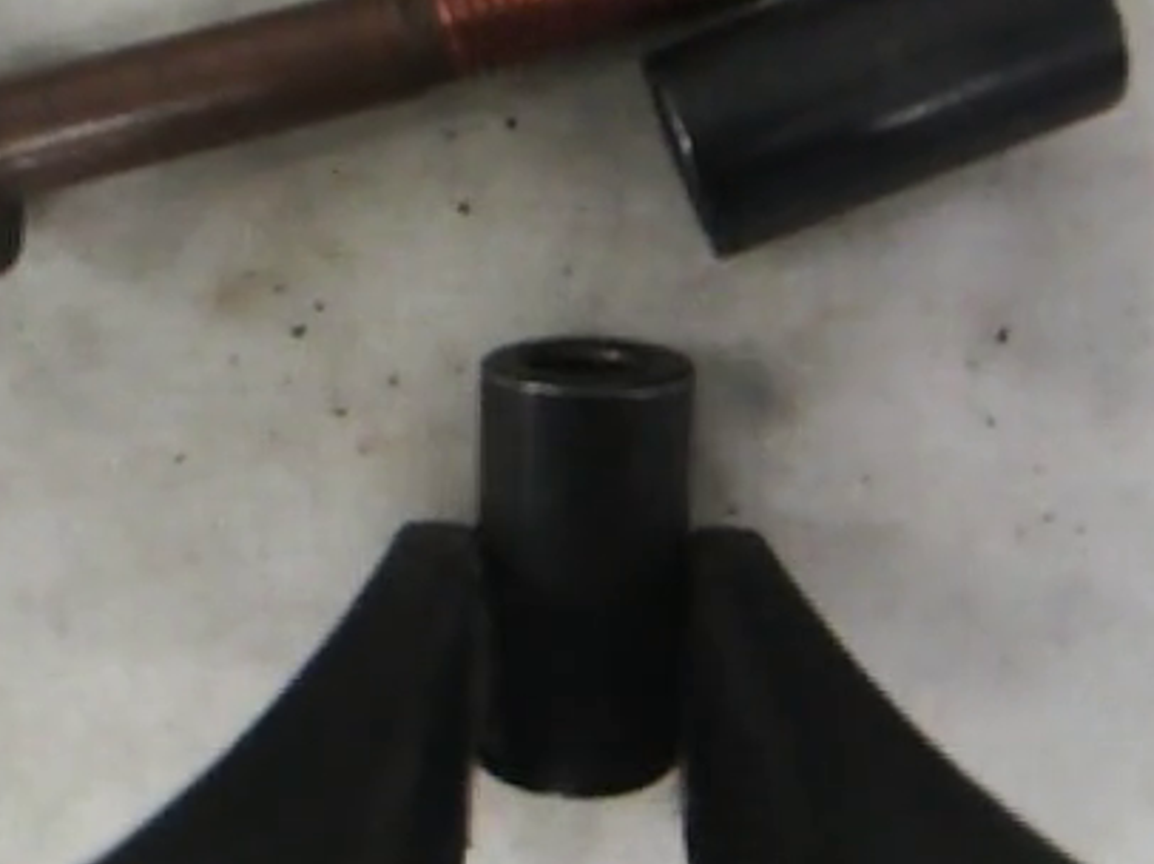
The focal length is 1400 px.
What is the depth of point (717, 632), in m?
0.10
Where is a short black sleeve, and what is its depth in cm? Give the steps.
Location: (586, 424)
Opposite edges: (572, 793), (589, 336)
Size in pixels = √((589 - 572)² + (793 - 336)²) = 457 px
Actual size ≈ 3.5 cm
Distance from the camera = focal length · actual size / size in pixels = 1400 · 3.5 / 457 = 10.7 cm
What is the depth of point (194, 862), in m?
0.07
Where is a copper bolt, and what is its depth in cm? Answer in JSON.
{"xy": [282, 83], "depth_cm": 11.0}
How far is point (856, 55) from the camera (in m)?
0.10
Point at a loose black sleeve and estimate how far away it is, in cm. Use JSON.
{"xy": [893, 78], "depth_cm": 10.5}
